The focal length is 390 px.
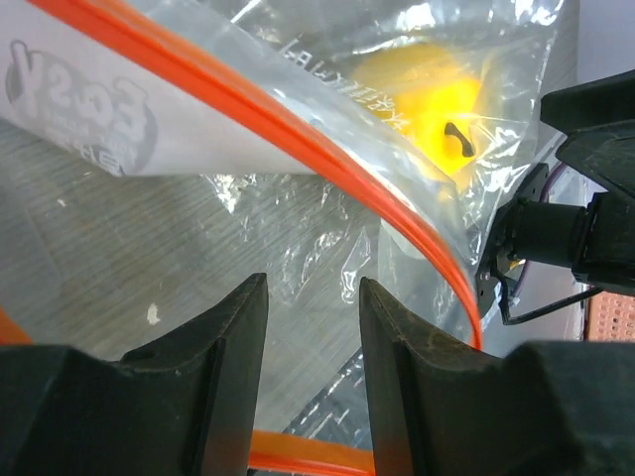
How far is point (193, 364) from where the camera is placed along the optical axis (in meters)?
0.07

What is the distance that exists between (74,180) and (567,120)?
234 mm

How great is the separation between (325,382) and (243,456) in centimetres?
15.7

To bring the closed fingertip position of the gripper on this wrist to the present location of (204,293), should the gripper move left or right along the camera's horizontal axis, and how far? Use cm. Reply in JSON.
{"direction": "left", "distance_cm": 5.0}

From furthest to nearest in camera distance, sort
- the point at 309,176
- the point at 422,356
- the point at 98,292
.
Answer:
the point at 309,176 → the point at 98,292 → the point at 422,356

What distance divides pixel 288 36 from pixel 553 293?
1.932 ft

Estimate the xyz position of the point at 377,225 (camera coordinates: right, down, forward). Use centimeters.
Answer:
(4.0, -1.0, 26.3)

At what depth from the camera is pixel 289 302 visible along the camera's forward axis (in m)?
0.22

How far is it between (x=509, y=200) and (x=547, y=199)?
0.10 metres

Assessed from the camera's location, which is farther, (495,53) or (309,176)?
(495,53)

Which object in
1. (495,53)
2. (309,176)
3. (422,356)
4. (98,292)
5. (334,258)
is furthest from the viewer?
(495,53)

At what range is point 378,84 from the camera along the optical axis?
9.42 inches

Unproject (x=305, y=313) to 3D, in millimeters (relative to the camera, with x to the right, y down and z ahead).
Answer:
(-7, 44, 229)

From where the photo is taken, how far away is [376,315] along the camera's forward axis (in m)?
0.10

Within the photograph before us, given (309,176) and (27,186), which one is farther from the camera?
(309,176)

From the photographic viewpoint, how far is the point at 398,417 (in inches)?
3.09

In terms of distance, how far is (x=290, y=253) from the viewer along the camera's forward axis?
8.40 inches

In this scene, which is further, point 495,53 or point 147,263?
point 495,53

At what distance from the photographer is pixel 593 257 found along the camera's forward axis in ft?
1.10

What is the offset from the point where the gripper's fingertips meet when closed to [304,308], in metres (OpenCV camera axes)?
(-0.006, 0.024, 0.079)

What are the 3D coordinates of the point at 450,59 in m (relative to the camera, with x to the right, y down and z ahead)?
(0.101, -0.136, 0.293)

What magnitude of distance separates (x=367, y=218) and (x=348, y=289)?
0.155ft

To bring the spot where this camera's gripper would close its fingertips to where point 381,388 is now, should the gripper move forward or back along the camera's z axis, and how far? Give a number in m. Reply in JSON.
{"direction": "back", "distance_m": 0.051}

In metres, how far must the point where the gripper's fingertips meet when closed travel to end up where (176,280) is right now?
0.06

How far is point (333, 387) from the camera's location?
0.854ft

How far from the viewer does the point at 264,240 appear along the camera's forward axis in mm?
199

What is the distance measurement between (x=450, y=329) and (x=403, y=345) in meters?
0.31
